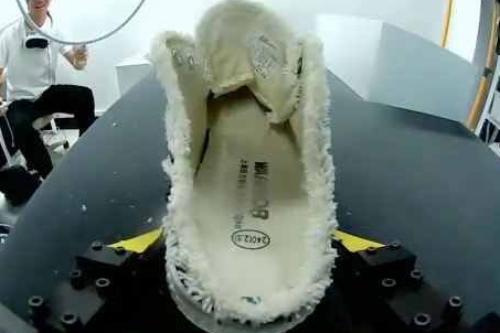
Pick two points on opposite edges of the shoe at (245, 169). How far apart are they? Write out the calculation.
True size ≈ 6.9 cm
Edges: (169, 176), (332, 163)
Size in the image = √((332 − 169)² + (176 − 163)²) = 164 px
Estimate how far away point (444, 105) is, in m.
0.347
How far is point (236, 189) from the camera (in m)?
0.132
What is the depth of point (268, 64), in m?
0.150
